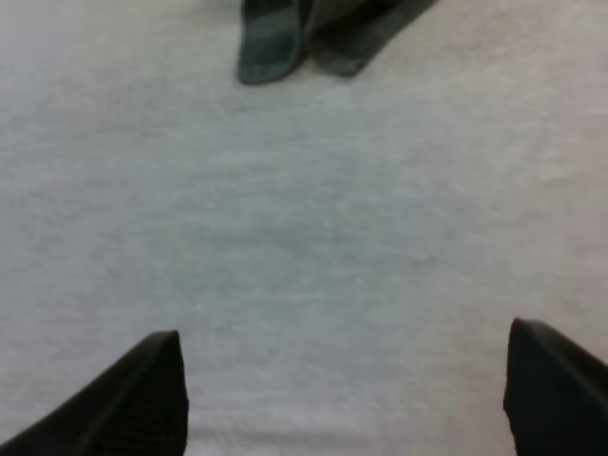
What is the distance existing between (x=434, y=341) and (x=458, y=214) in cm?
9.1

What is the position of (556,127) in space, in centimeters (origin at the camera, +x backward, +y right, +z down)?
(-41.0, 17.2, -7.7)

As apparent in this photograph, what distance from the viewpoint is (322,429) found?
0.360m

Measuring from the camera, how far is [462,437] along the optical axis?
0.342m

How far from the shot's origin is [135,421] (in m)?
0.086

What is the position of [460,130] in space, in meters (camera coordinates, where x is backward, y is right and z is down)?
(-0.426, 0.109, -0.078)

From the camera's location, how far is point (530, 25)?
44.9 cm

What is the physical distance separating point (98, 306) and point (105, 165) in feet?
0.408

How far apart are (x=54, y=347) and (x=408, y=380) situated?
0.833ft

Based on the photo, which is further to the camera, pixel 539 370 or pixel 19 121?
pixel 19 121

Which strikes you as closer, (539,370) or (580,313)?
(539,370)

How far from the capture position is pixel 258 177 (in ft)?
1.469

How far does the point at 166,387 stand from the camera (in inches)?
3.96

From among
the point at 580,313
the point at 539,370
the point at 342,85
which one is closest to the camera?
the point at 539,370

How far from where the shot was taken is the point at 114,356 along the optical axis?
1.345 feet

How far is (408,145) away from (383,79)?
6.6cm

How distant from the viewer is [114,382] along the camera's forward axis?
8.7 centimetres

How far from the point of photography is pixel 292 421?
0.366 metres

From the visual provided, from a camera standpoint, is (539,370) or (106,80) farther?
(106,80)

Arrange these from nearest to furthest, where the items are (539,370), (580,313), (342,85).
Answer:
(539,370) → (580,313) → (342,85)

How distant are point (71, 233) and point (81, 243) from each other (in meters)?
0.015

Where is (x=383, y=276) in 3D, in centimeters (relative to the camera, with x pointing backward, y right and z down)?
(-39.3, 4.9, 2.7)

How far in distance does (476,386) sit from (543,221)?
118 millimetres
